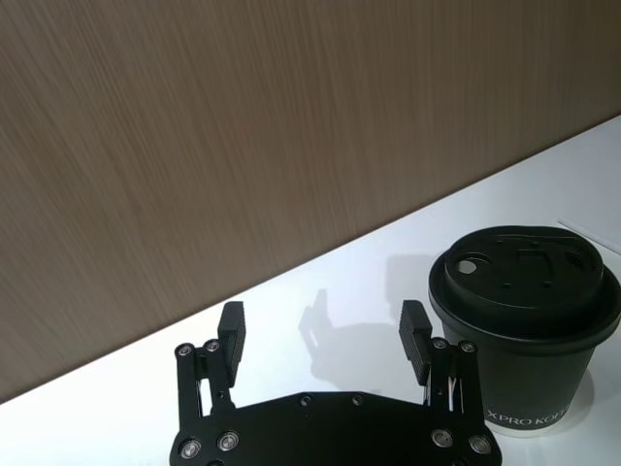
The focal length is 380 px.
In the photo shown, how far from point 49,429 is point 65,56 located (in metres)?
0.288

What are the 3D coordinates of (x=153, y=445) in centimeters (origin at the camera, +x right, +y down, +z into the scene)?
(-11.2, 15.2, 27.3)

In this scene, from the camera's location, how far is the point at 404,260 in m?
0.396

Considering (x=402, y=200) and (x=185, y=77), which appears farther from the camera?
(x=402, y=200)

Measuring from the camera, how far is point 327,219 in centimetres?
42.8

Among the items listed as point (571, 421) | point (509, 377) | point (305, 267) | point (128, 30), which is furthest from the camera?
point (305, 267)

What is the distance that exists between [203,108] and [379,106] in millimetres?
184

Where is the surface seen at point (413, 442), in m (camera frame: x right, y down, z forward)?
(0.029, 0.058, 0.106)

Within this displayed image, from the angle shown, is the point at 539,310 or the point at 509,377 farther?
the point at 509,377

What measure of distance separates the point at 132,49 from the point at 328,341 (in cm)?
27.8

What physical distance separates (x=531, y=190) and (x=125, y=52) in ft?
1.488

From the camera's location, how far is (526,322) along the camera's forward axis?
0.172m

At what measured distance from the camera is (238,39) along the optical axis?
318 millimetres

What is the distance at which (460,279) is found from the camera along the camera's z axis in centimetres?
19.4

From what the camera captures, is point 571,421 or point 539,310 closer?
point 539,310

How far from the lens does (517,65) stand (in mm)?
467

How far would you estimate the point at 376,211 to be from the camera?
45.6 cm

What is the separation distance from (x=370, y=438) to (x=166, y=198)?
0.290 metres

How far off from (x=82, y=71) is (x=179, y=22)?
0.082 meters

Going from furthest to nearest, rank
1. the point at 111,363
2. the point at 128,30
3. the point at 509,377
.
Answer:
the point at 111,363 → the point at 128,30 → the point at 509,377

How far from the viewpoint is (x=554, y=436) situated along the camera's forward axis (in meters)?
0.219

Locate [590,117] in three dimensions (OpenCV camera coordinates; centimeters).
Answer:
(42.9, -17.8, 57.6)

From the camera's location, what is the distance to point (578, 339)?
0.545 ft
